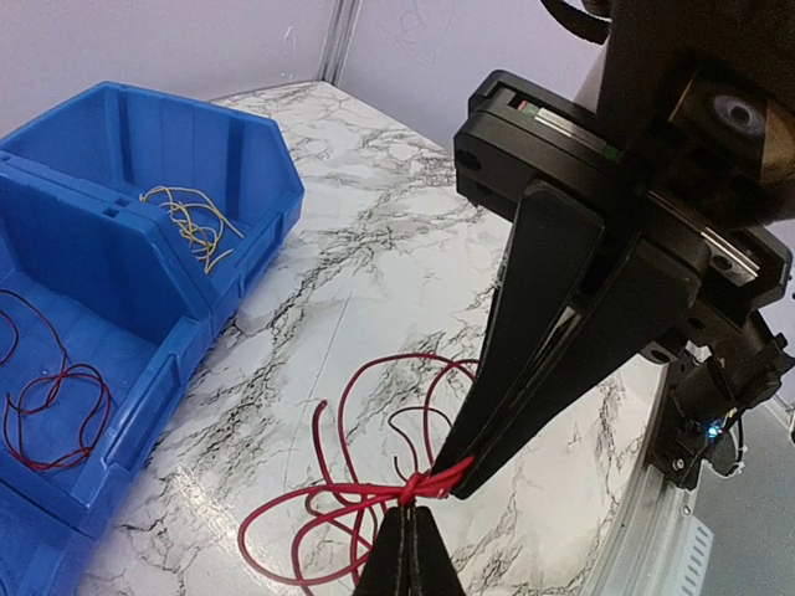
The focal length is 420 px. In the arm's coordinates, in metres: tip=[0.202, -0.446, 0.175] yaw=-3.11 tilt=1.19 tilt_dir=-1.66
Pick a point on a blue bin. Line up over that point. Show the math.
Blue bin: pixel (119, 142)
Spot straight below the gripper: (327, 578)
Gap right in the image ≈ -0.266 m
Gap up in the image ≈ 0.323 m
Image right, in the arm's axes = (cos(yaw), sin(yaw)) = (cos(-3.11), sin(-3.11)) = (-1.000, -0.032)
Image up, in the arm's axes = (-sin(yaw), cos(yaw)) = (0.032, -1.000)
Move = gap right × image right + gap up × image up = -0.266 × (-1.000, -0.032) + 0.323 × (0.032, -1.000) = (0.276, -0.314) m
Goal = tip + move = (0.202, -0.446) + (0.276, -0.314) = (0.478, -0.760) m
Length of the move = √(0.276² + (-0.314)²) = 0.418 m
Lined up before the move (within 0.02 m)? 0.418 ≥ 0.02, so no
